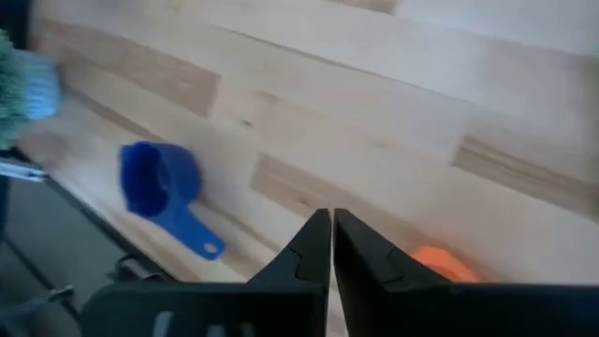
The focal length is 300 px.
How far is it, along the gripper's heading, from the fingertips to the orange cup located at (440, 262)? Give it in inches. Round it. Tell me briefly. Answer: Something like 3 in.
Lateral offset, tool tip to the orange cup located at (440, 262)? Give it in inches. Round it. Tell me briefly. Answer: 3 in to the right, roughly.
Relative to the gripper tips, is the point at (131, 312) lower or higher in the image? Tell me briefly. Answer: The point at (131, 312) is lower in the image.
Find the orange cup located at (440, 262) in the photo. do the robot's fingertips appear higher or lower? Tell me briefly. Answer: The robot's fingertips are higher in the photo.
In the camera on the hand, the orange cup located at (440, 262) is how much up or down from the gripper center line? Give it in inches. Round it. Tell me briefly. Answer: Go 3 in down.
